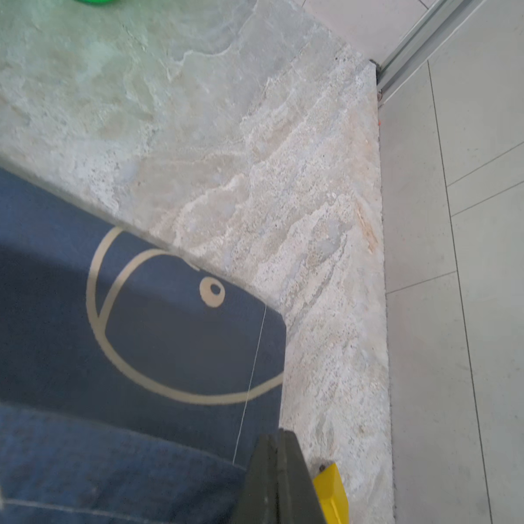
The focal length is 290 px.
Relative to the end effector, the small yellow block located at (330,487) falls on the right.
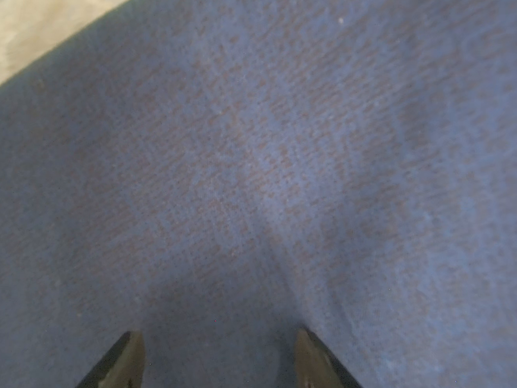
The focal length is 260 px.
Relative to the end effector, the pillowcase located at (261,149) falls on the right.
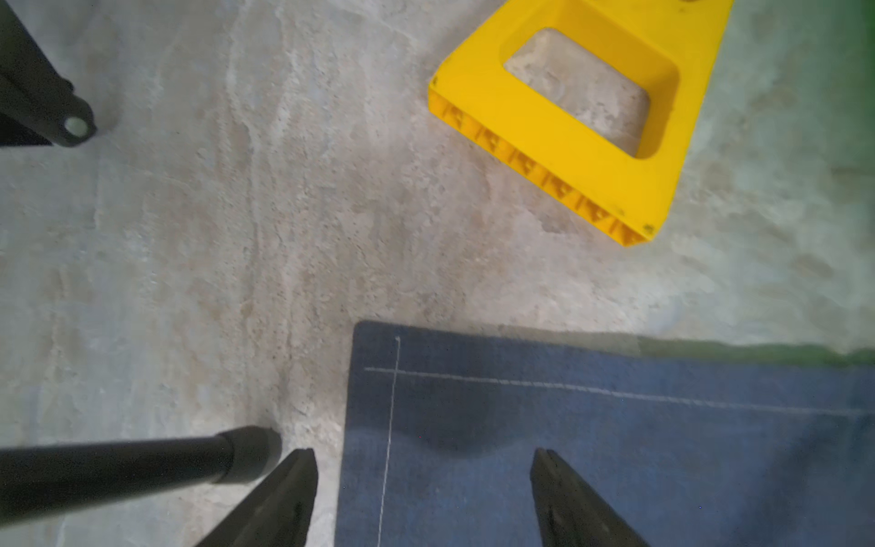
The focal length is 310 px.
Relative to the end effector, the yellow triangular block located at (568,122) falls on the right.
